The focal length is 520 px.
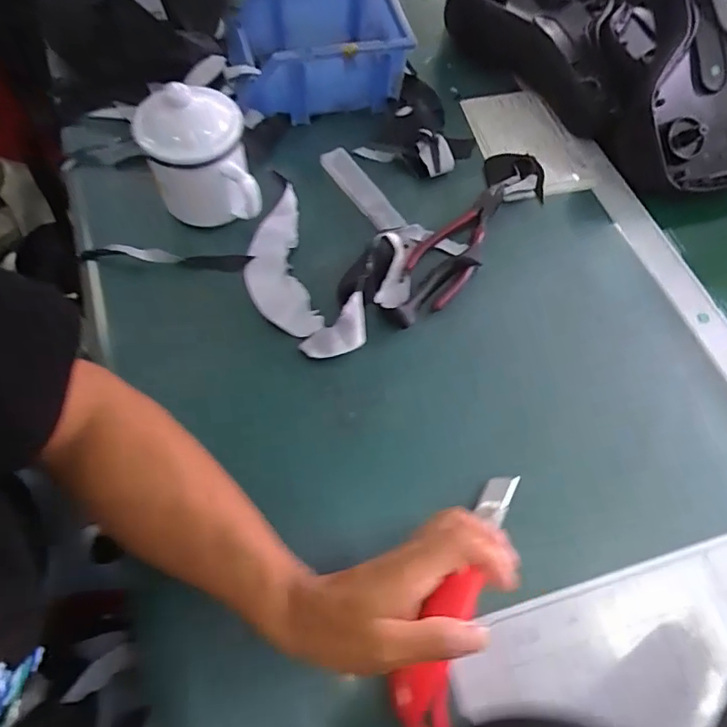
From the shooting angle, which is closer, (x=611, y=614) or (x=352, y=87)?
(x=611, y=614)

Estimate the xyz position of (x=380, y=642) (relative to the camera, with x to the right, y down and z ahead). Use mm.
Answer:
(9, 146, 270)

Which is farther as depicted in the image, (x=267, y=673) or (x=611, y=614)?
(x=267, y=673)

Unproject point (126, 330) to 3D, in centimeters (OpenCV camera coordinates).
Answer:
(-20.7, -2.8, 45.1)

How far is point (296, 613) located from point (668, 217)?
0.572 meters

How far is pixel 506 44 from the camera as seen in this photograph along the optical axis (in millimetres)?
593

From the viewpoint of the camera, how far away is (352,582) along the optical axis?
295mm

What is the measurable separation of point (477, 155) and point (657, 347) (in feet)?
0.866

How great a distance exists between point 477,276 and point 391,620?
0.991ft

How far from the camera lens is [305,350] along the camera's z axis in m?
0.428

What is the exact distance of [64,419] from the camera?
0.310m

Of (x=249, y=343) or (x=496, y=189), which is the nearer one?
(x=249, y=343)

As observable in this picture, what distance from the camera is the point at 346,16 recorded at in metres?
0.578

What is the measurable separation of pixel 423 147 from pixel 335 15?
0.642ft

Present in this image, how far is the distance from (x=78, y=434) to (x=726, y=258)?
26.28 inches

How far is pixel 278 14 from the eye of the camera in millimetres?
570

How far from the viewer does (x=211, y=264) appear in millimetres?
469

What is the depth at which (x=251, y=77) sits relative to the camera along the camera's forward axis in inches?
20.54

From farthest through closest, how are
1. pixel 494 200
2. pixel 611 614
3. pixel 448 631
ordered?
pixel 494 200 → pixel 611 614 → pixel 448 631

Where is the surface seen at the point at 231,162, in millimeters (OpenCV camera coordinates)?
(-111, -168, 433)

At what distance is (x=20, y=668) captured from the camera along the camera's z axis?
249mm

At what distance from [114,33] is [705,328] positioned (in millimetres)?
670

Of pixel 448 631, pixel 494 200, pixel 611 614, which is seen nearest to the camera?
pixel 448 631
